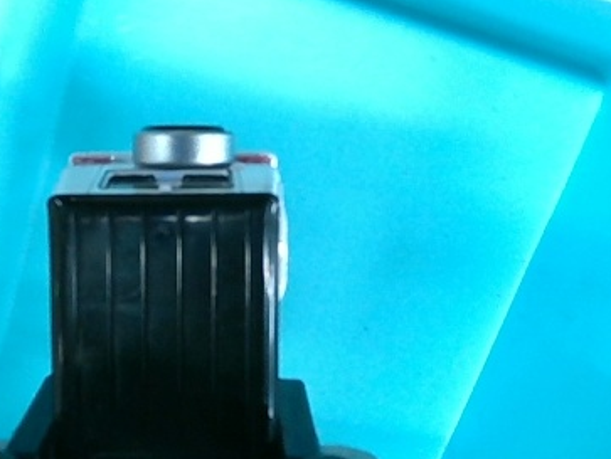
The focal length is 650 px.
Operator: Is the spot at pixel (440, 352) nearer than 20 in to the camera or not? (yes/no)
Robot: yes
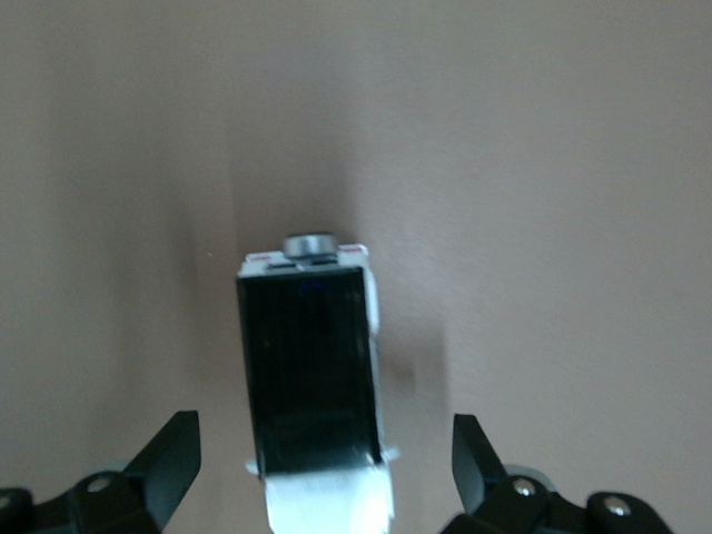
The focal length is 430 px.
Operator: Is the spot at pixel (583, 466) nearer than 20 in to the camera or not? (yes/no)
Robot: yes
